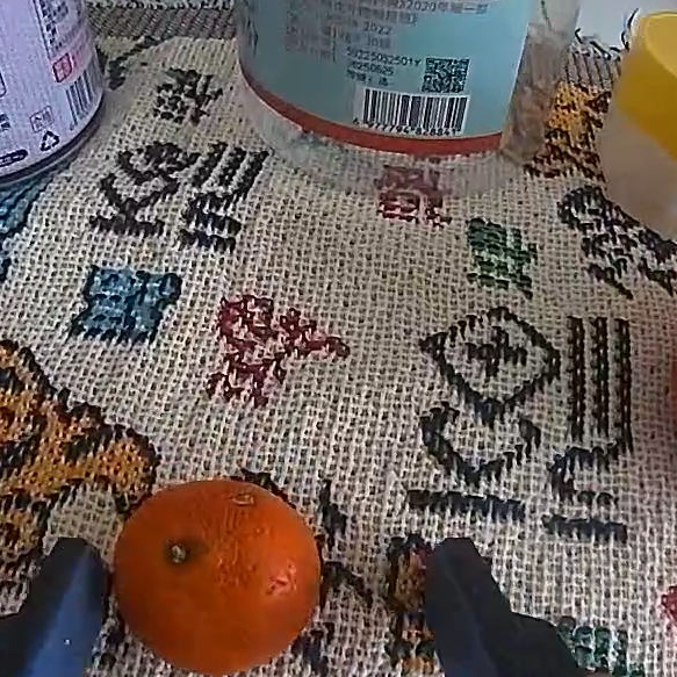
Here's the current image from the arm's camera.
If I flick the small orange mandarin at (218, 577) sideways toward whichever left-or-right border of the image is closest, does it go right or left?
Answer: left
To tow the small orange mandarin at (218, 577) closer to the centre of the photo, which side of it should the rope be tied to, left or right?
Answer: right
